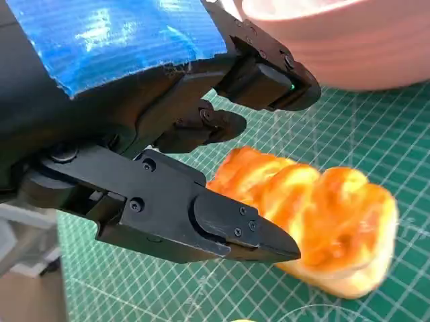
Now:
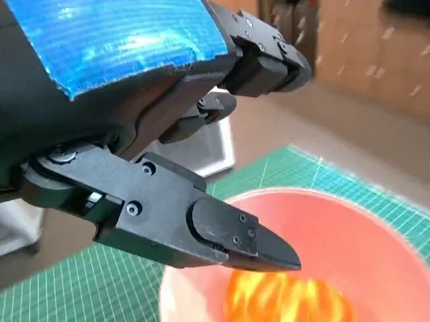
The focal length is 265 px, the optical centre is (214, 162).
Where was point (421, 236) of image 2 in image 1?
out of view
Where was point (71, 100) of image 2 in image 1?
on the gripper
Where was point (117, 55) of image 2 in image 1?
moved
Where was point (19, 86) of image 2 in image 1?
on the gripper
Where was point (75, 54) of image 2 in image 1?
moved
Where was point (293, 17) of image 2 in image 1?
out of view
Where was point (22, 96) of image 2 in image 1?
on the gripper
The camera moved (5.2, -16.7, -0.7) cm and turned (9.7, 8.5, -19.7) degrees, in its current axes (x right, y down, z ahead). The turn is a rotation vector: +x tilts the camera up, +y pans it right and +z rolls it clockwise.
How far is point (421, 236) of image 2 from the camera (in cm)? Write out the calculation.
Same point in image 1: out of view, so can't triangulate
Depth by eye ≈ 31.8 cm
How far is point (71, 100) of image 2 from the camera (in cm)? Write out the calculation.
Same point in image 1: it moves with the camera, so can't triangulate
Depth by eye ≈ 5.4 cm
